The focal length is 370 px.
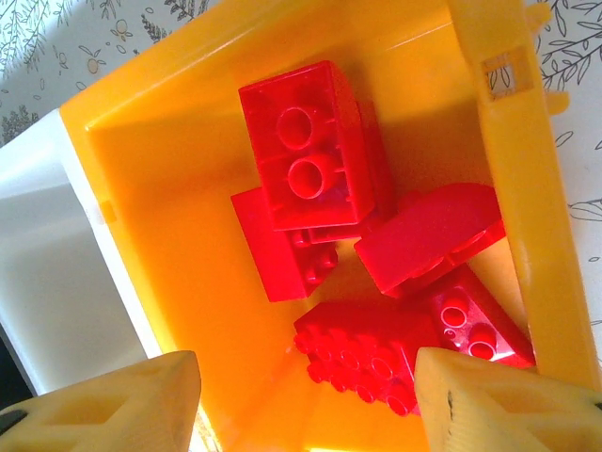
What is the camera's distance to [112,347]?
0.714 ft

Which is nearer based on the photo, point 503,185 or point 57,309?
point 503,185

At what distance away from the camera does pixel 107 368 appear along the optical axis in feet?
0.700

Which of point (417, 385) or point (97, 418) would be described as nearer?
point (97, 418)

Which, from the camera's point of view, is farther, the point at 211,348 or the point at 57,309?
the point at 57,309

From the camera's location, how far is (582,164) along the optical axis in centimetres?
12.1

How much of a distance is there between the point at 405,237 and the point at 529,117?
62 millimetres

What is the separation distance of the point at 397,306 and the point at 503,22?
4.18 inches

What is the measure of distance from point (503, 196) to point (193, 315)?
0.339 ft

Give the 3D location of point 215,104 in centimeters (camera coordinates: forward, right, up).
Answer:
(12.9, -3.1, 4.3)

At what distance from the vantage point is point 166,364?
0.081m

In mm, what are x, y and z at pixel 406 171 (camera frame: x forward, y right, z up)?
(144, 41, 21)

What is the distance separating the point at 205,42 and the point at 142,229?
0.061m

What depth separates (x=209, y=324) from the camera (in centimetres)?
13.3

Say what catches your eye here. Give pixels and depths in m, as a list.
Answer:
- orange-yellow bin (515, 160): 0.067 m

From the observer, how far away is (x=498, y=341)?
0.125m

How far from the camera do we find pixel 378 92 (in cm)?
14.0

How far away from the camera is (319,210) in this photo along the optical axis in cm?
11.5
